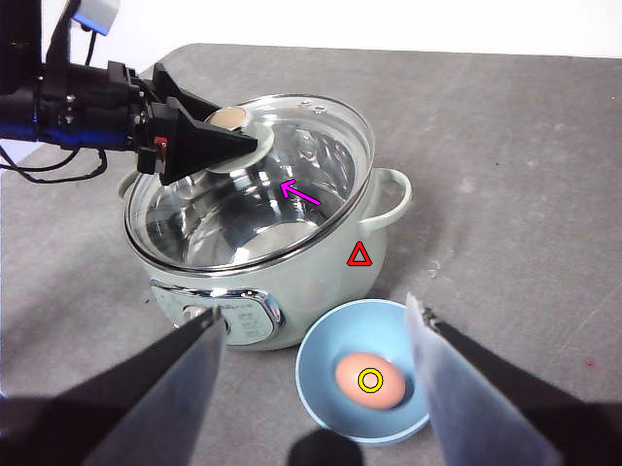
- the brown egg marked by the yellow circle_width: 4.2 cm
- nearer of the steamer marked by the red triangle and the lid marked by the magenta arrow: the steamer
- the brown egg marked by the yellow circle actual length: 6.0 cm
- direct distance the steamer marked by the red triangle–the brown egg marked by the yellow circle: 10.7 cm
